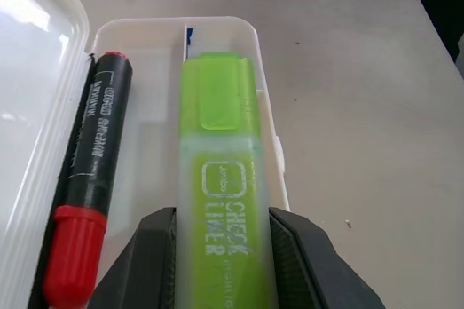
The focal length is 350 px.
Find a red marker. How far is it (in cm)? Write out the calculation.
Location: (92, 220)
Edges: (69, 177), (111, 184)
Apparent span = √((111 − 69)² + (184 − 177)²) = 43 px
True span ≈ 1.6 cm
Distance = focal length × true span ÷ apparent span = 350 × 1.6 ÷ 43 = 13.0 cm
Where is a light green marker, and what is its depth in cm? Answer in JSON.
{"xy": [219, 211], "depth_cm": 8.8}
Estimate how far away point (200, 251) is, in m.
0.083
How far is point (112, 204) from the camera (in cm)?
14.6
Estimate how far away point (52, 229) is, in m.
0.122
